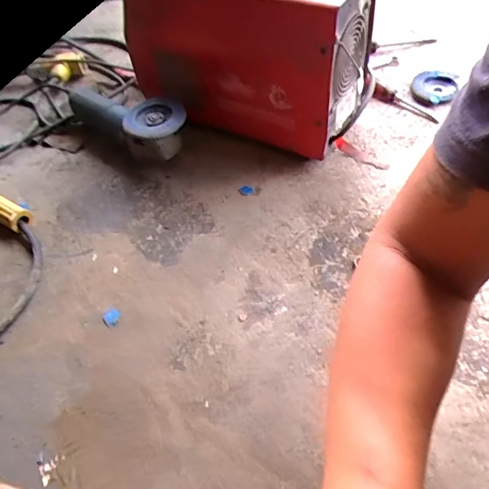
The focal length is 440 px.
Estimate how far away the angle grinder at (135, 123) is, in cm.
76.7
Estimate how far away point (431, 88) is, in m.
0.789
